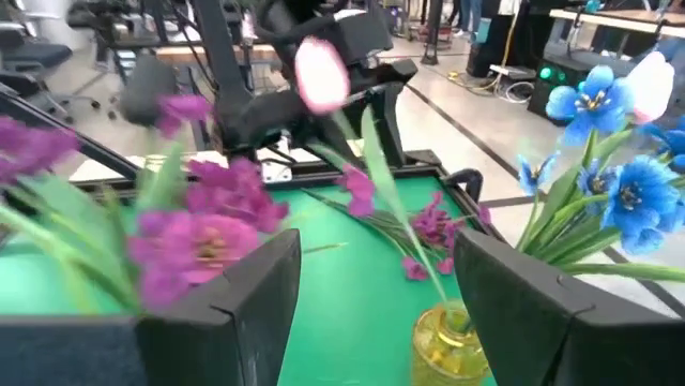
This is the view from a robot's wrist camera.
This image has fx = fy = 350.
In a mirrored copy of this image, which would be further left, the yellow vase seen at (455, 342) or the pink tulip bud seen at (320, 73)?
the yellow vase

With pixel x growing to the right, is the gripper's x-coordinate larger or smaller than the yellow vase seen at (455, 342)'s in the camera image?
smaller

